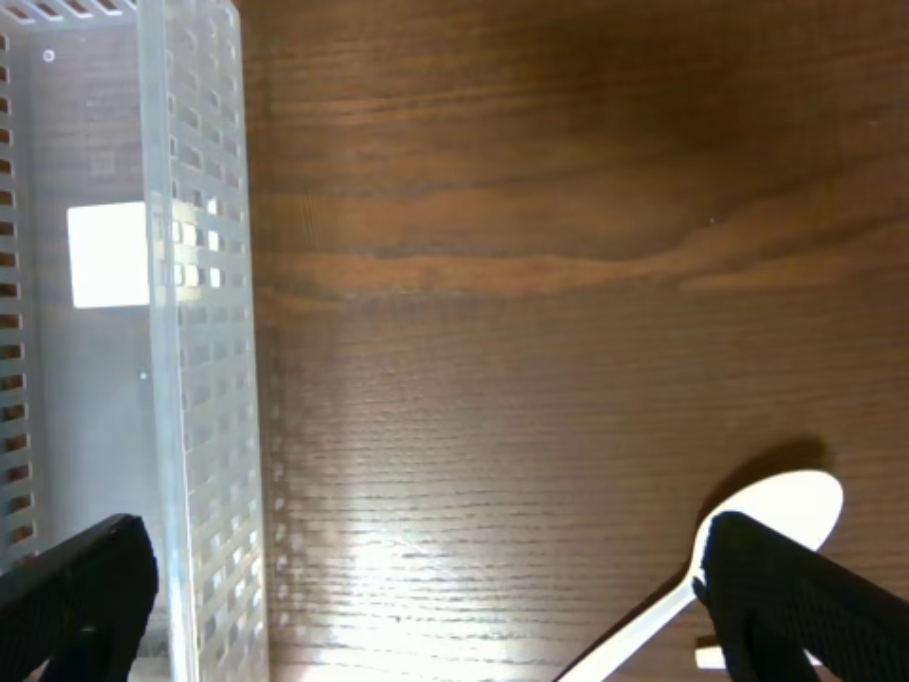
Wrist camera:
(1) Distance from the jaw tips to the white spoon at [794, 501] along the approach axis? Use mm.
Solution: ~118 millimeters.
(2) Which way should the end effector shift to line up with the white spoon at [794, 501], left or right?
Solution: Right.
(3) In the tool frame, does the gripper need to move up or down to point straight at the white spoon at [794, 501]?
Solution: Down.
